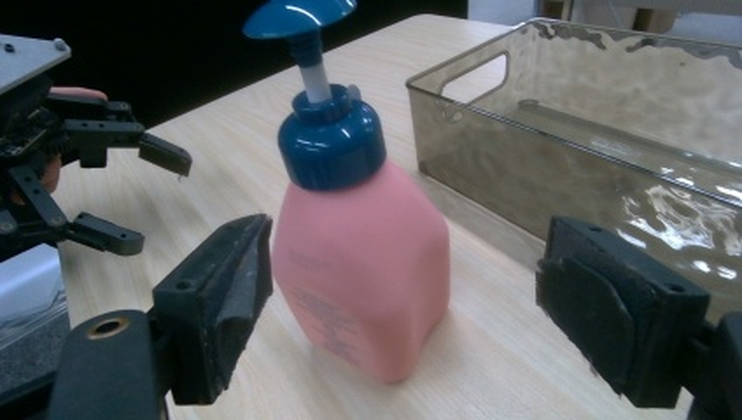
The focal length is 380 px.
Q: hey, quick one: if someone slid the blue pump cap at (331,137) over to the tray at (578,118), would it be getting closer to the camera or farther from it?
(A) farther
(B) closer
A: A
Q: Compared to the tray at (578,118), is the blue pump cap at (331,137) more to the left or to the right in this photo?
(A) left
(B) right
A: A
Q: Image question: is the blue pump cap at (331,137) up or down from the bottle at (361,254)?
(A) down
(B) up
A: B
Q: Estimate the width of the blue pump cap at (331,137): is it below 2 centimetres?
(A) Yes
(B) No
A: B
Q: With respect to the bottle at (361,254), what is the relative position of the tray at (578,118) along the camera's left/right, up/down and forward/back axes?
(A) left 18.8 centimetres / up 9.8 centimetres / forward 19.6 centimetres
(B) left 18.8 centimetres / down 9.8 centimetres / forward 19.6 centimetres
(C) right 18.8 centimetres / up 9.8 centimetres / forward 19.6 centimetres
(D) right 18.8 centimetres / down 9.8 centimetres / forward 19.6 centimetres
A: C
